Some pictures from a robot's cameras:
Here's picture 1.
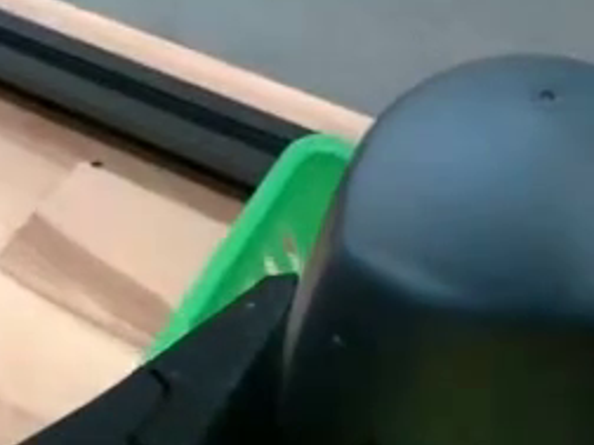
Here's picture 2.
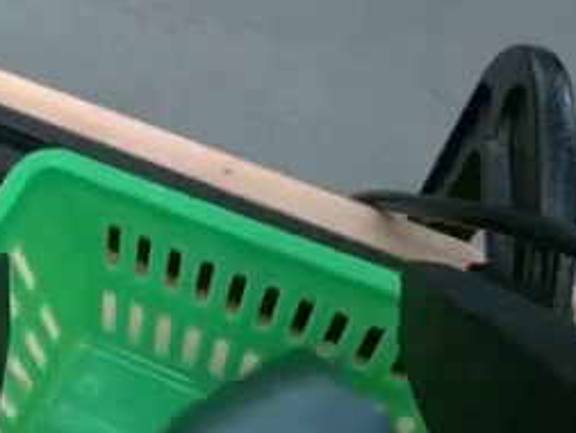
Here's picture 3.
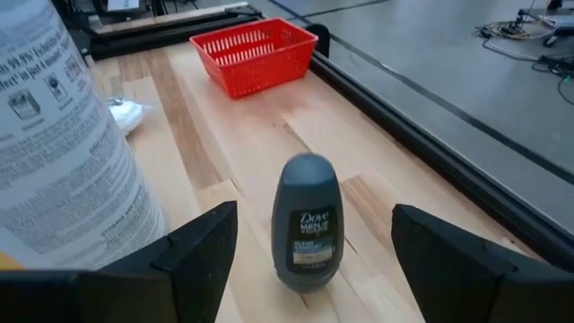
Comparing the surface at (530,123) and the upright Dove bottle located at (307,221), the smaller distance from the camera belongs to the upright Dove bottle located at (307,221).
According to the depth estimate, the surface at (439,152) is 293 millimetres from the camera.
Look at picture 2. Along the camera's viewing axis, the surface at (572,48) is 1571 millimetres out.
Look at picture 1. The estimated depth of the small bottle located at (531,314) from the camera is 60 millimetres.
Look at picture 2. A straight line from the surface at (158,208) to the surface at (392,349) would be 52 millimetres long.
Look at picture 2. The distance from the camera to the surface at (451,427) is 98 millimetres.
